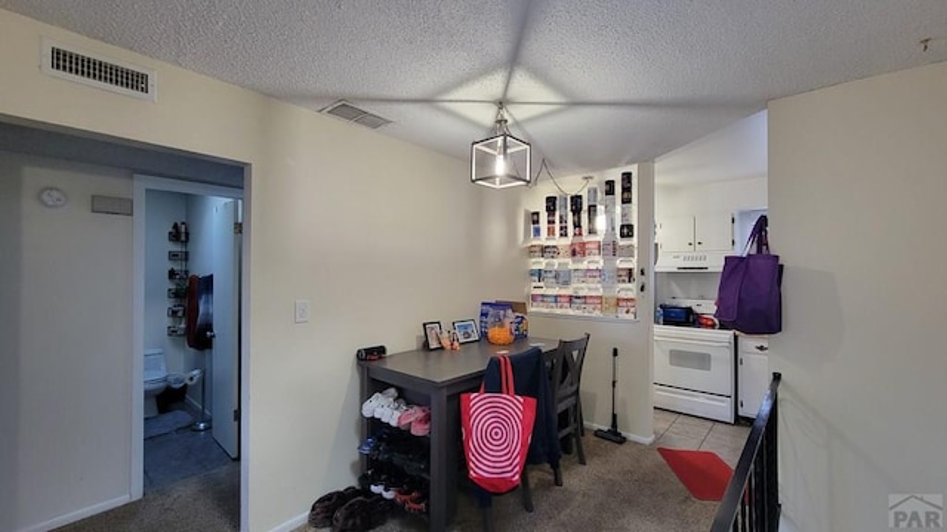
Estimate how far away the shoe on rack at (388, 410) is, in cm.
225.4
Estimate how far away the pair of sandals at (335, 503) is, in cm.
222.5
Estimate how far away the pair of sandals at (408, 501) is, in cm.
215.4
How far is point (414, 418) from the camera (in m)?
2.16
